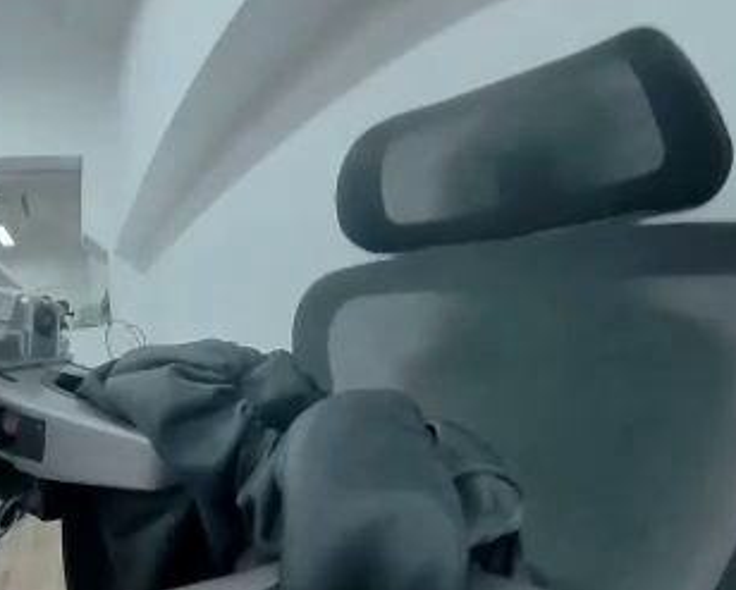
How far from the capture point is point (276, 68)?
2.219 ft

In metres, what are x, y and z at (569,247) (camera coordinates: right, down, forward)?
(0.163, -0.043, 0.275)

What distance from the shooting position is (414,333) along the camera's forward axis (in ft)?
1.195

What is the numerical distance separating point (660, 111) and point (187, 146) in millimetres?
1035

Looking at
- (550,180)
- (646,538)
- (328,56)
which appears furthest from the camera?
(328,56)

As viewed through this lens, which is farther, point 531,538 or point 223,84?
point 223,84

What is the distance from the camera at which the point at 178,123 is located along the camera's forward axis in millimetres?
806

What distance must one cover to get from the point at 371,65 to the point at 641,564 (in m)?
0.658

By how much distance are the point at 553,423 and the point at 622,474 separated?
65 millimetres

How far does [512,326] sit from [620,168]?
15.2 centimetres

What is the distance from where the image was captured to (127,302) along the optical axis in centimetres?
188.3

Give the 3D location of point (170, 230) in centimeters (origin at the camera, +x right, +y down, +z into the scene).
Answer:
(-72.3, -25.8, 125.8)

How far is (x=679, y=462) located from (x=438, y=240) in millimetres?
281

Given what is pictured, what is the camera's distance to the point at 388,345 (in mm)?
384

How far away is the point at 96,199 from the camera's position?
182.6 cm

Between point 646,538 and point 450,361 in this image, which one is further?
point 450,361

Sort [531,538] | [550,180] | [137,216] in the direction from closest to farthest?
[531,538], [550,180], [137,216]

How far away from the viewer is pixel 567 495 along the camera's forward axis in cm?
22.6

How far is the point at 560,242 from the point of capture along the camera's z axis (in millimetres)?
283

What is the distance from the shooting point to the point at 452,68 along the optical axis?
414mm

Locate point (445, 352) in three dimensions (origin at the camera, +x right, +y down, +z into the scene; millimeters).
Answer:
(75, 54, 338)

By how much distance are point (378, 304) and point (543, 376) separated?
0.192m

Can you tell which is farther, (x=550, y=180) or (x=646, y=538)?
(x=550, y=180)
